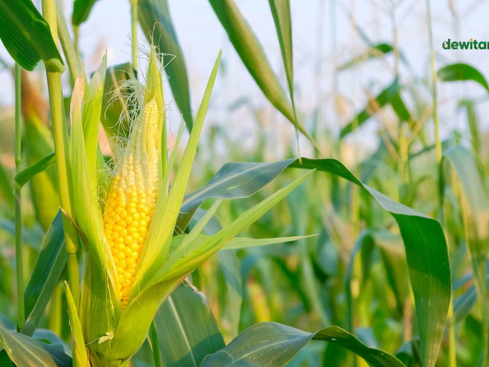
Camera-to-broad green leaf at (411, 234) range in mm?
about 568 millimeters
